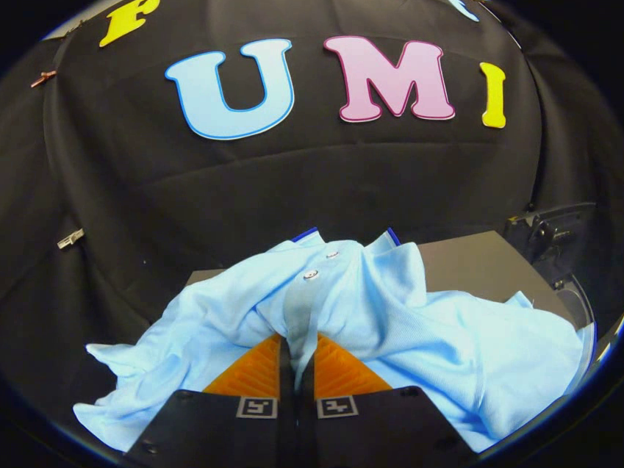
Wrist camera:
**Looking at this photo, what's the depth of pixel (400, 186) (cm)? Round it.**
65cm.

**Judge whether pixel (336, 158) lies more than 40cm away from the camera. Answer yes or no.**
Yes.

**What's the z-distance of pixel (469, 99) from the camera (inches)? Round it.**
19in.

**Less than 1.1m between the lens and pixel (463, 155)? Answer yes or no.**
Yes.

